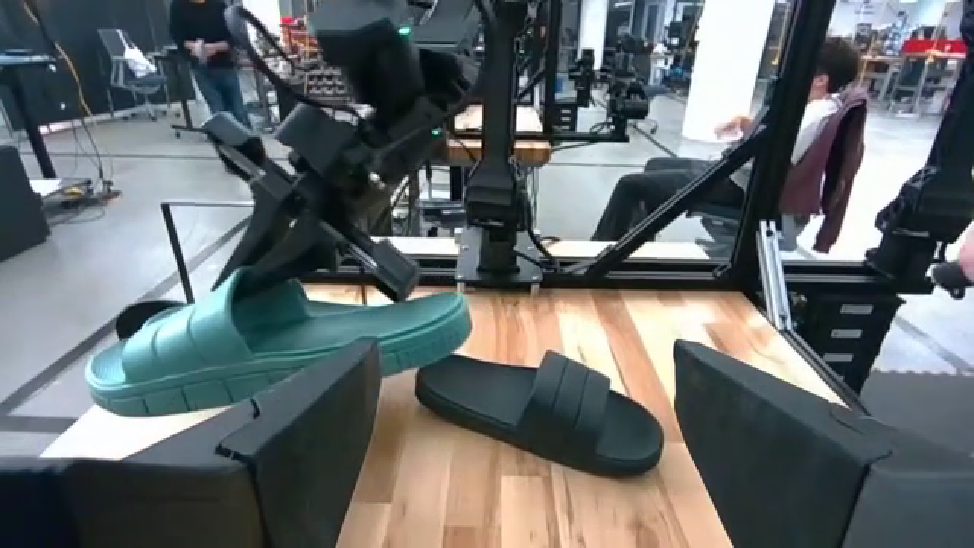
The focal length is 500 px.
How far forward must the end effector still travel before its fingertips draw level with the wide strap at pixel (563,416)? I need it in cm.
26.1 centimeters
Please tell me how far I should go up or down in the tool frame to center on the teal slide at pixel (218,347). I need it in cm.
down 8.5 centimeters
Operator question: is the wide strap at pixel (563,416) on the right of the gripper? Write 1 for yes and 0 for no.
1
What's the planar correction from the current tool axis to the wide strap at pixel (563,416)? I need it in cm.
right 5.2 centimeters; down 20.0 centimeters
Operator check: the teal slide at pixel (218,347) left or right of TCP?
left
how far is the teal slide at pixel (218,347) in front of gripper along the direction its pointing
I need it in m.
0.166 meters
